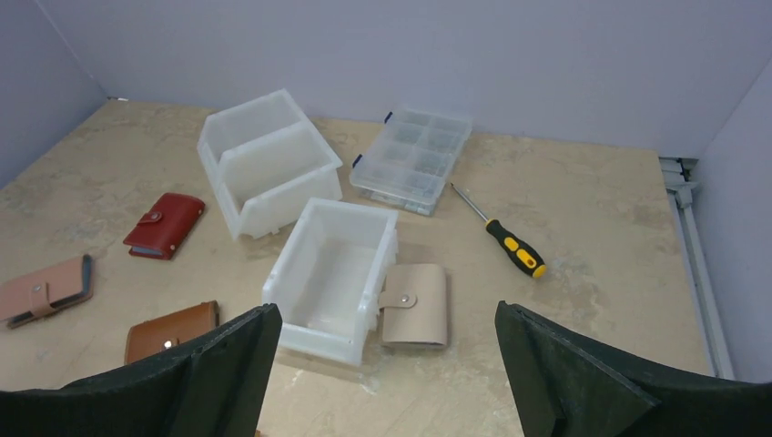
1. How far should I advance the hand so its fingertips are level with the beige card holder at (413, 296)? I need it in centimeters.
Approximately 18.0 cm.
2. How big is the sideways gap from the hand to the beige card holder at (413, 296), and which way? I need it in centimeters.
2.7 cm to the right, roughly.
